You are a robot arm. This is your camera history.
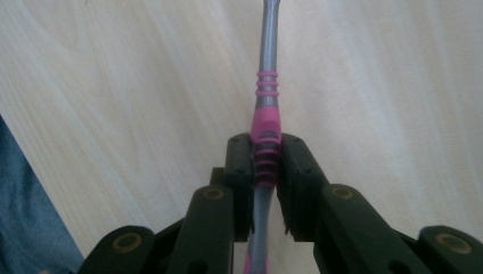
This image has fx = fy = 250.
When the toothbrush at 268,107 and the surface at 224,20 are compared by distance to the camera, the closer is the toothbrush at 268,107.
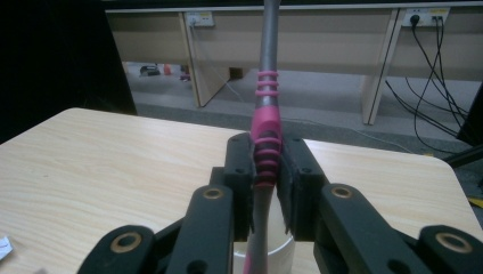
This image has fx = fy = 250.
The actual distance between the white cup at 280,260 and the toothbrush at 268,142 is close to 0.134 m.
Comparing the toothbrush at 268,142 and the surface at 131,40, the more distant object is the surface at 131,40.
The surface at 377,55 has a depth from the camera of 1.348 m.
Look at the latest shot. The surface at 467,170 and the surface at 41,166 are 1.638 m apart.
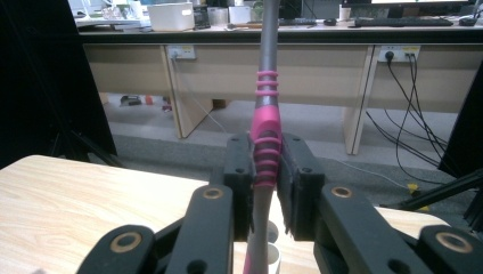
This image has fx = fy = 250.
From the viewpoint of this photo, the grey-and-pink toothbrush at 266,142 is 0.096 m away.
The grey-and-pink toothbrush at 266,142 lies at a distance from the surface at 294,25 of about 1.532 m.
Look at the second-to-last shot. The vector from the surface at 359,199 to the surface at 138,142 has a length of 0.465 m.
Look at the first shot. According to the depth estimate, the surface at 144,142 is 0.143 m from the camera.
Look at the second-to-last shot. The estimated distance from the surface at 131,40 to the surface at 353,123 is 1.653 m.
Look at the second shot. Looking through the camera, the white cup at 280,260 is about 0.189 m away.
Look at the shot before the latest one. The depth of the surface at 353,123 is 1.624 m.
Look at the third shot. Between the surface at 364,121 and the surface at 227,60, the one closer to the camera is the surface at 227,60.
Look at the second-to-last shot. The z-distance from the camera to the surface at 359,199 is 0.067 m.
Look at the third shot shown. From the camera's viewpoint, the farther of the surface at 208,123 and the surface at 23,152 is the surface at 208,123.
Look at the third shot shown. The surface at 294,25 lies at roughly 1.447 m from the camera.
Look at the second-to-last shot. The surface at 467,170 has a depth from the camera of 1.192 m.
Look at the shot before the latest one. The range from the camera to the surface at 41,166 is 0.431 m.
